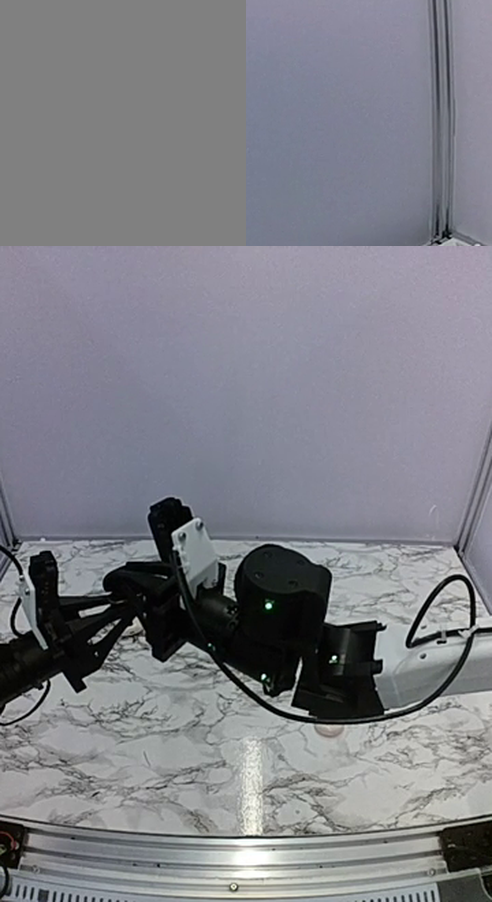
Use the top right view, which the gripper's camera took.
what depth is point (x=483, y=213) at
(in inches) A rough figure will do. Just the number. 31
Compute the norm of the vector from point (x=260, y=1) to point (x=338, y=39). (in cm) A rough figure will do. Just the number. 14
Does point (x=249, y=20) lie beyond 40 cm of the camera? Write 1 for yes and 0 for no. 1
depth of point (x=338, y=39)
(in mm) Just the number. 665
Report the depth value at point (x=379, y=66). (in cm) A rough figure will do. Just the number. 73
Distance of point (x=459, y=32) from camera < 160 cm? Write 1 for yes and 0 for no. 1
